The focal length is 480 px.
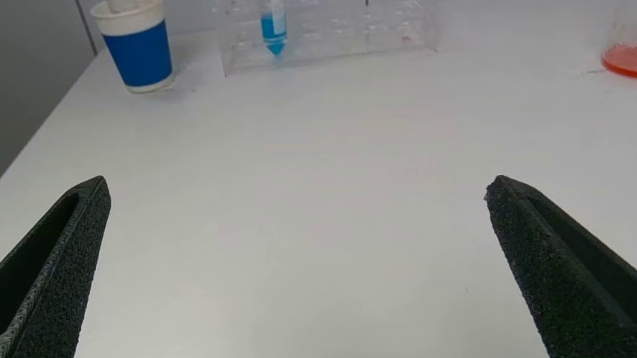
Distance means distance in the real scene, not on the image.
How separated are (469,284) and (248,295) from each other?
12.6cm

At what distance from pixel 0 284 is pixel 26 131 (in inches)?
34.61

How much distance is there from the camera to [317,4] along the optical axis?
707mm

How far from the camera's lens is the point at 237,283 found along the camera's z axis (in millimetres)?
291

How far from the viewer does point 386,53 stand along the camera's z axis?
22.06 inches

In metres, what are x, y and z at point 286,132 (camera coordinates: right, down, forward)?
(-0.030, -0.042, 0.435)

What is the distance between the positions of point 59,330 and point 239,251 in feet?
0.756

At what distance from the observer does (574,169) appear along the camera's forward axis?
0.356m

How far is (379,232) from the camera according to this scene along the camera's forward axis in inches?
12.55

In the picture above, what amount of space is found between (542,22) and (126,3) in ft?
1.543

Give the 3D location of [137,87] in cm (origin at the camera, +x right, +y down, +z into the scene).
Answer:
(-20.9, -10.5, 53.5)

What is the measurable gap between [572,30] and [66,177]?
1.773 feet

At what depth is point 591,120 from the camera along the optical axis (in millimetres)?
406

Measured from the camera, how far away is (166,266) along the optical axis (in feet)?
1.004

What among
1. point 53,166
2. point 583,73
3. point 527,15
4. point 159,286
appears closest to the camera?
point 159,286

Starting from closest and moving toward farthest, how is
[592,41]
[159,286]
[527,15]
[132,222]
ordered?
[159,286] → [132,222] → [592,41] → [527,15]

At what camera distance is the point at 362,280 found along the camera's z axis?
0.939ft

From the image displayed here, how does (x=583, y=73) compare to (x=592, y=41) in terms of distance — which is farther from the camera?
(x=592, y=41)

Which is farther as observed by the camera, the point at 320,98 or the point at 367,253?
the point at 320,98

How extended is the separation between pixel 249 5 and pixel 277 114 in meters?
0.178

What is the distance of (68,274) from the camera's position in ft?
0.292

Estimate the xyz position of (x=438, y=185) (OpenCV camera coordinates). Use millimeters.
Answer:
(84, 5, 354)

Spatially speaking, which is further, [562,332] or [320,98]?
[320,98]
